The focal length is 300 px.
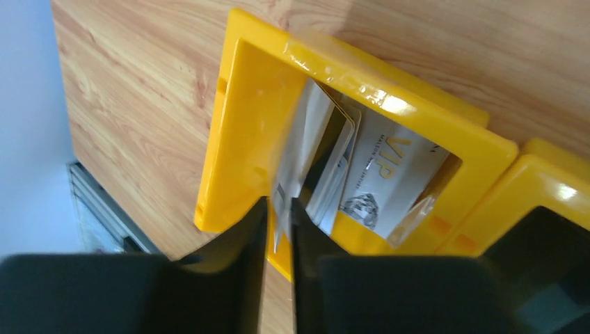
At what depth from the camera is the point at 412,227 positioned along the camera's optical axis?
0.379 ft

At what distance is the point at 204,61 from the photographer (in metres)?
0.261

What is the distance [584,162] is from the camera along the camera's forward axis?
12.7 centimetres

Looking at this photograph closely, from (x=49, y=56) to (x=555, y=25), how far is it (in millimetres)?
605

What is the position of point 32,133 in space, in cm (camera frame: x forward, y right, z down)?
(50.6, -44.4, -5.3)

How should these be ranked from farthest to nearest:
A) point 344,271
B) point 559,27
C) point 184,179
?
1. point 184,179
2. point 559,27
3. point 344,271

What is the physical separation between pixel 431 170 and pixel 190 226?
0.989 feet

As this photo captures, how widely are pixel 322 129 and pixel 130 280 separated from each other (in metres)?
0.150

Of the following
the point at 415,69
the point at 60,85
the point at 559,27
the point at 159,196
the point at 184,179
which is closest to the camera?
the point at 559,27

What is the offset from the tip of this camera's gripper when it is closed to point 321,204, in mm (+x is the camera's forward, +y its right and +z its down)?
(38, 24, 5)

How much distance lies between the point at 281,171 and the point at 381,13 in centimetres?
11.9

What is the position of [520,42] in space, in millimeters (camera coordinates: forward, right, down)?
(133, 103, -55)

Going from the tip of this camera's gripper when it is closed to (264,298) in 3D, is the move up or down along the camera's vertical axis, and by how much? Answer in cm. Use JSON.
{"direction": "down", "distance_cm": 12.4}

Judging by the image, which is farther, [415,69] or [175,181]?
[175,181]

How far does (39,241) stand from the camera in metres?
0.628

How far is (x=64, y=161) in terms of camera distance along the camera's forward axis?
57.5 cm

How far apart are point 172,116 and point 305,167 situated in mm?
195

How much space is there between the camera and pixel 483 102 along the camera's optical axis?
14.8cm

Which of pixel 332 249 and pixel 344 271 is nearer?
pixel 344 271

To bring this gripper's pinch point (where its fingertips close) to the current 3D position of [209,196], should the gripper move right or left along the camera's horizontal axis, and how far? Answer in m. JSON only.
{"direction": "left", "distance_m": 0.045}

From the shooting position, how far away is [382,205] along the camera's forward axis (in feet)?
0.573

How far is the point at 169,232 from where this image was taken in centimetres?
41.1

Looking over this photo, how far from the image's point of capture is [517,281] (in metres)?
0.138

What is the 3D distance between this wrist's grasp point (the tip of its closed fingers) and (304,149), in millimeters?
52

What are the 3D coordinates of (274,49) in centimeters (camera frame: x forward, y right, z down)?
(11.9, -0.7, -4.6)

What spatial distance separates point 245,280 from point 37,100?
0.600 meters

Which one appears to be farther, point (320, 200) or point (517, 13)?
point (320, 200)
